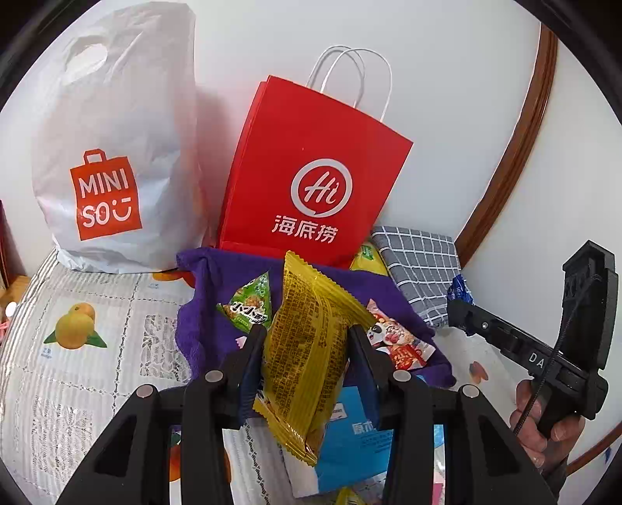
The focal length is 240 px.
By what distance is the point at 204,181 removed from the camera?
0.340 meters

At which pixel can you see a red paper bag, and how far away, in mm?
(311, 183), 290 mm

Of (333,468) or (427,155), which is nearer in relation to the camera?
(333,468)

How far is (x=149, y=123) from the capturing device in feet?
0.496

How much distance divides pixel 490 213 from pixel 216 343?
2.550 feet

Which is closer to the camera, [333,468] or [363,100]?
[333,468]

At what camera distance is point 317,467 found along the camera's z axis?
120 millimetres

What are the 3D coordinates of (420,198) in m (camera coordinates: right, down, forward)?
(0.269, -0.169, 0.504)

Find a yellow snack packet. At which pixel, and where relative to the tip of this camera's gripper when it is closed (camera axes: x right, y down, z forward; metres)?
(307, 350), offset (0.001, -0.004, -0.042)

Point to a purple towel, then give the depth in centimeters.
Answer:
(198,295), 23.7 centimeters

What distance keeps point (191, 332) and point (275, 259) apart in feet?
0.582

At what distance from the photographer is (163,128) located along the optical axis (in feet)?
0.540

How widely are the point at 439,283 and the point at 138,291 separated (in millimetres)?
587

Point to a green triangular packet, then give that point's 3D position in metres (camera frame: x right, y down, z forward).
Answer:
[249, 303], at (-0.064, 0.037, 0.260)

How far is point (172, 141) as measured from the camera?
0.589 feet

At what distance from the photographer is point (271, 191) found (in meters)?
0.285

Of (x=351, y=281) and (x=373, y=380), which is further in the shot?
(x=351, y=281)

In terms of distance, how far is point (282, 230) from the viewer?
0.328m

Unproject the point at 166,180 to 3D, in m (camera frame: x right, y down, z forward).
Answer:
(-0.143, -0.091, 0.201)

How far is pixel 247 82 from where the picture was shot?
0.258 m

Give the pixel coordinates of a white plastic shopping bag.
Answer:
(113, 155)

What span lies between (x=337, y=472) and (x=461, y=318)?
0.150 meters
